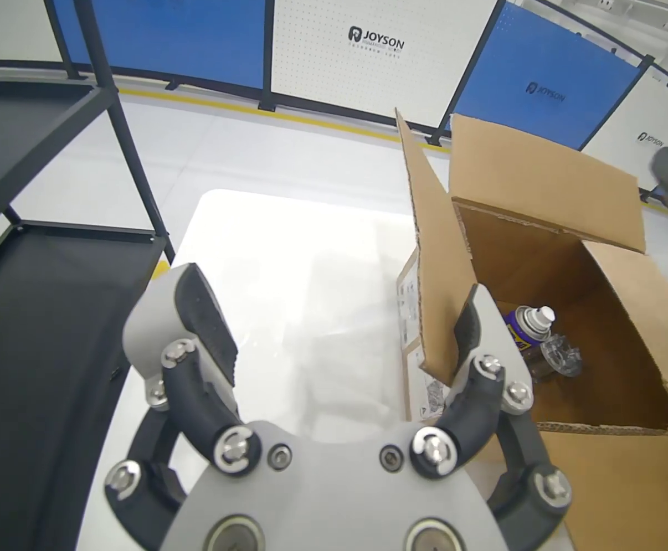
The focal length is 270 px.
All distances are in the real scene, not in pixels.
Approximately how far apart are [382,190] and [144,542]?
1861 millimetres

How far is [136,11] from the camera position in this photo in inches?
64.27

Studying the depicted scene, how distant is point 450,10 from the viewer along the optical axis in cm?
167.6

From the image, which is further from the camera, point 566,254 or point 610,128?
point 610,128

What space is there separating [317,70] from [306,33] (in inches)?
9.52

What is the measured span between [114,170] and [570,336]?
1907 millimetres

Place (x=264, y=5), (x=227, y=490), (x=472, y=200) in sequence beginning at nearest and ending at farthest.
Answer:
(x=227, y=490), (x=472, y=200), (x=264, y=5)

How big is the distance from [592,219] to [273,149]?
6.074 feet

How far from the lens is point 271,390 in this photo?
0.291 metres

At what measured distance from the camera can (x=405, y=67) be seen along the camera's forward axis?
1967 mm

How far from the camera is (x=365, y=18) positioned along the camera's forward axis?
173.0 centimetres

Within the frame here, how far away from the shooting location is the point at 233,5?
164.2cm

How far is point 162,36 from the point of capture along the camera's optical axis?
1.760 m

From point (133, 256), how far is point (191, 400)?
71.3 centimetres

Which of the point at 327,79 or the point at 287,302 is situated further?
the point at 327,79

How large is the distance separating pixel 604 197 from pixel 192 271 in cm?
49.3

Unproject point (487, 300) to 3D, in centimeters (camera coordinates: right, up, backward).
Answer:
(6.1, -1.0, -10.5)

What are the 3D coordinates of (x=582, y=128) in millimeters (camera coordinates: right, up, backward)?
(2309, 1365, -2236)

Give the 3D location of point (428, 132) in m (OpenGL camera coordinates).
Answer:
(0.864, 1.317, -2.373)

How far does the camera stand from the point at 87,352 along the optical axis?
1.558ft

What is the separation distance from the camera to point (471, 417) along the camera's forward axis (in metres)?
0.067

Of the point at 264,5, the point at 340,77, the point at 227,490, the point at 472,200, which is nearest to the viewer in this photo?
the point at 227,490

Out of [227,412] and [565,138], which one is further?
[565,138]
